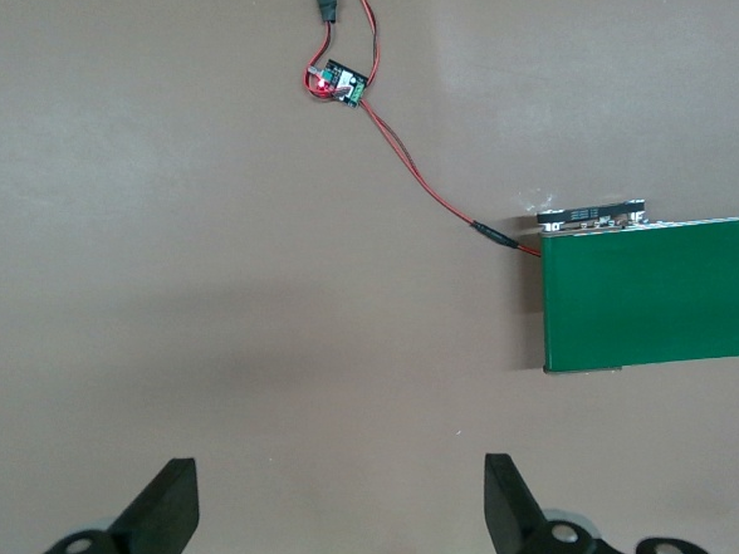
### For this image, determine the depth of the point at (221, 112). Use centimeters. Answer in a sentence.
The point at (221, 112) has a depth from the camera of 56 centimeters.

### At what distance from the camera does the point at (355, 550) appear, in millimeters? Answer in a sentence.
The range from the camera to the point at (355, 550) is 659 millimeters.

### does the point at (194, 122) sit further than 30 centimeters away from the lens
Yes.

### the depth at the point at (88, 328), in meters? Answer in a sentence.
The point at (88, 328) is at a depth of 0.62 meters.

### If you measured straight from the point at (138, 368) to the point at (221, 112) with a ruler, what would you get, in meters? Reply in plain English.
Straight-line distance, the point at (138, 368) to the point at (221, 112): 0.34 meters.

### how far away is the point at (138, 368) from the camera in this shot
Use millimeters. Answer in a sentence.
Relative to the camera, the point at (138, 368) sits at a depth of 623 millimeters.

